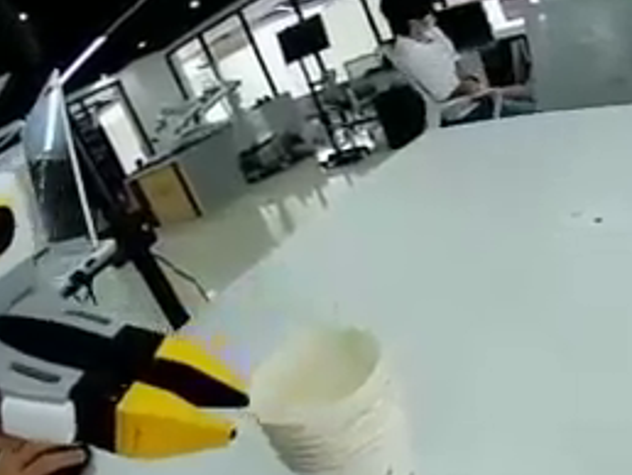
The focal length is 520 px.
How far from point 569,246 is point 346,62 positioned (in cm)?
496.0

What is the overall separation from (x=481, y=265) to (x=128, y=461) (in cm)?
41.7

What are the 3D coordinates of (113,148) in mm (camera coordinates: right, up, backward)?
(-2489, 1198, -6042)

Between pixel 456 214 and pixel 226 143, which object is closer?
pixel 456 214

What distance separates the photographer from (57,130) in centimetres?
62.0

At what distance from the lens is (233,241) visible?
3.862 metres

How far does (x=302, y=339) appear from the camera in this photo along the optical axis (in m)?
0.281

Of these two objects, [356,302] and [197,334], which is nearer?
[356,302]

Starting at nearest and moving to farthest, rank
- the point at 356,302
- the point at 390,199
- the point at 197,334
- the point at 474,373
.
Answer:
the point at 474,373 < the point at 356,302 < the point at 197,334 < the point at 390,199

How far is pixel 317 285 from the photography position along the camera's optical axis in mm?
645

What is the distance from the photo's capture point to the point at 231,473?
1.220 feet

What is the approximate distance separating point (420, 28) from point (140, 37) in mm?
5176

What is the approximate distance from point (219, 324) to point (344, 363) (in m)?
0.425

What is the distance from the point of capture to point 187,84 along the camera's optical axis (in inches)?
246.67

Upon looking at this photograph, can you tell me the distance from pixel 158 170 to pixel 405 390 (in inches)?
199.85

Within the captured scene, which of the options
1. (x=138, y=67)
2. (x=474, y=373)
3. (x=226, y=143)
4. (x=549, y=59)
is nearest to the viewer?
(x=474, y=373)

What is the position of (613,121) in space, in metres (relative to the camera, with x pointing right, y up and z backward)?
(0.563, 0.253, -0.864)

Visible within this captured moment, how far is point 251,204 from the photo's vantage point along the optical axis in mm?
4744

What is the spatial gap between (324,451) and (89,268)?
1.600 feet

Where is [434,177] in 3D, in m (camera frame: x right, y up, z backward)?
(0.208, 0.111, -0.895)

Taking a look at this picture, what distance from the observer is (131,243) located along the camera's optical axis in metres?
0.783

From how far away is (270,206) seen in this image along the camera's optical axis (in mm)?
4356
